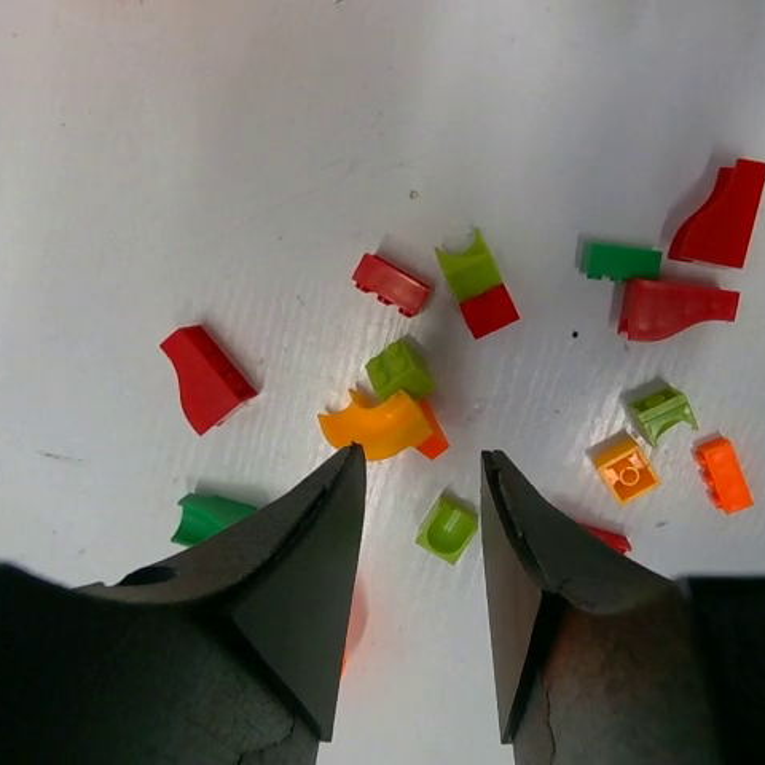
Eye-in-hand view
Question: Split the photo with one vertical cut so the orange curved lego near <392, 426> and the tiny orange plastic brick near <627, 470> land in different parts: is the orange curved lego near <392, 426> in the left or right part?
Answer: left

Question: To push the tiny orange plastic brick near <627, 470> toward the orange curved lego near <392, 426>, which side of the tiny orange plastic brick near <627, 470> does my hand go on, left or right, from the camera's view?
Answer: right

